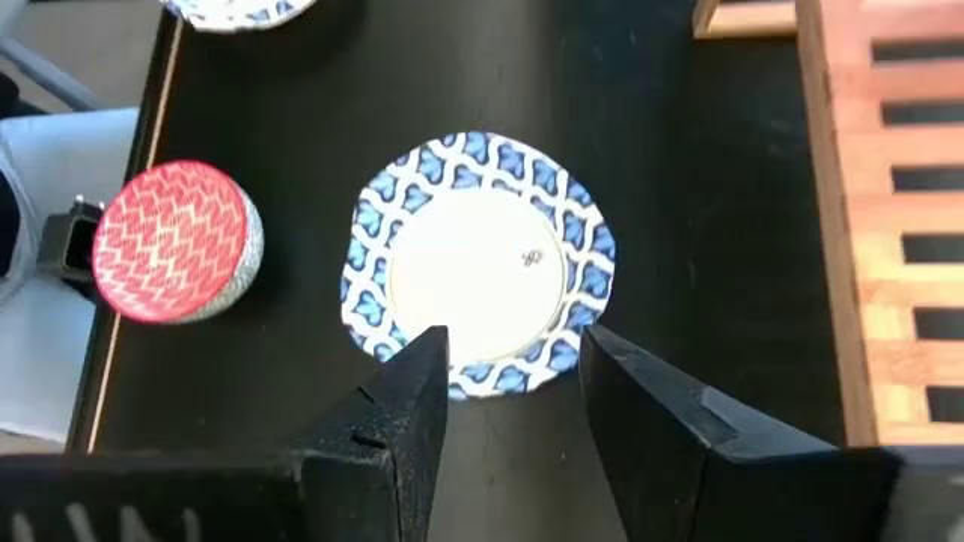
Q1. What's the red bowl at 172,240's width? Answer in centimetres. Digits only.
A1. 12.0

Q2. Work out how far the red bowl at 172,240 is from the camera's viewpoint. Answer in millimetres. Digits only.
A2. 352

